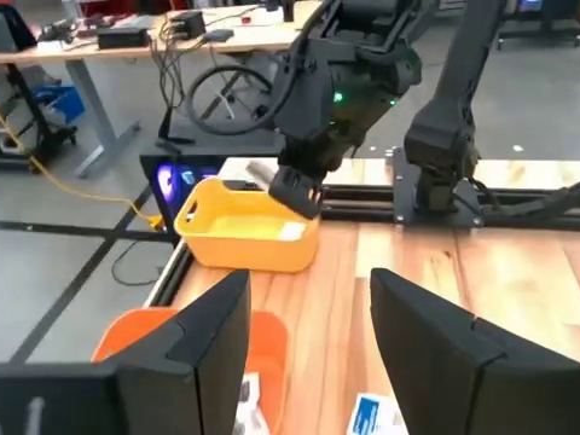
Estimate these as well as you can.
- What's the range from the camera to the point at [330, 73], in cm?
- 30.5 cm
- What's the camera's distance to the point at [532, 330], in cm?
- 45.6 cm
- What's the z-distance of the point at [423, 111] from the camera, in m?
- 0.525 m
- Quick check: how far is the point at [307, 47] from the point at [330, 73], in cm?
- 2.6 cm
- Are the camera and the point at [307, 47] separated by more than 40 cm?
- No
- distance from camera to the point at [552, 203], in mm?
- 547 mm
